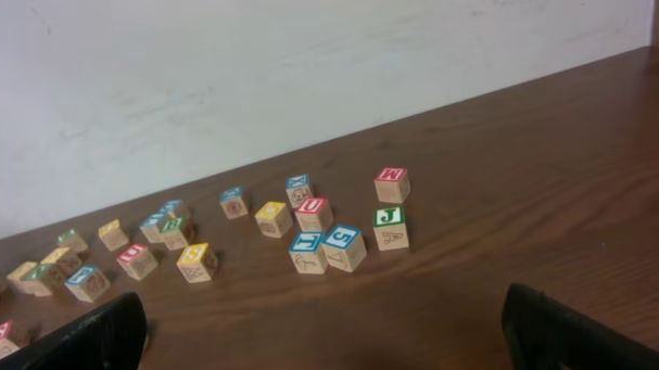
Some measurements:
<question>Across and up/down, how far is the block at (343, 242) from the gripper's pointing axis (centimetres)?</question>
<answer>Go 2.4 cm right and 10.9 cm down.</answer>
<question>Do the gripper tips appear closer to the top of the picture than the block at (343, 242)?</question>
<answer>No.</answer>
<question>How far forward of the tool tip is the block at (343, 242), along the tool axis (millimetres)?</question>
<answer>About 212 mm along the axis.</answer>
